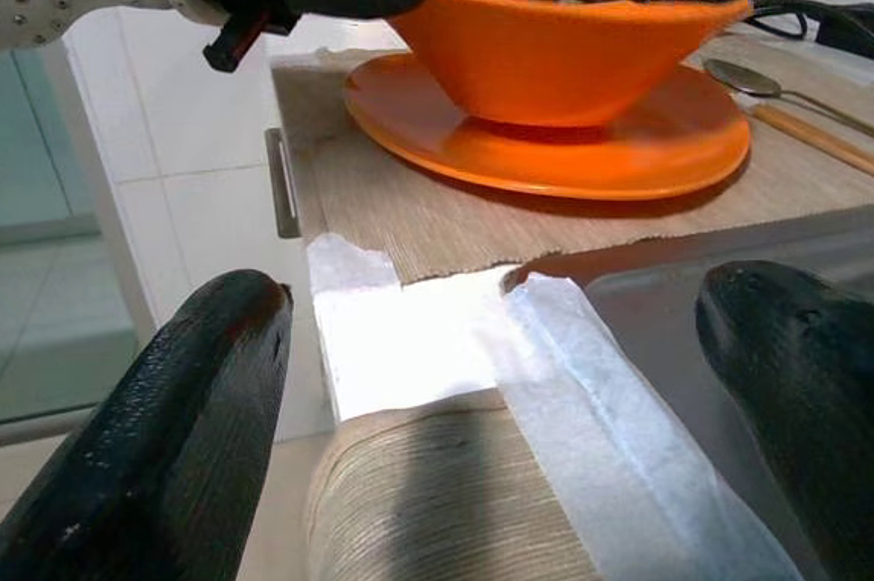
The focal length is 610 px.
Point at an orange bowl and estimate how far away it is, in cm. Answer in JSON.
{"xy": [513, 60], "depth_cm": 26.2}
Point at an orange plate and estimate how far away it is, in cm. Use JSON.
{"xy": [679, 140], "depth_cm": 31.7}
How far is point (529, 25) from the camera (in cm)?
24.4
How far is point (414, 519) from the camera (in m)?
0.130
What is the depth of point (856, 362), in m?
0.069
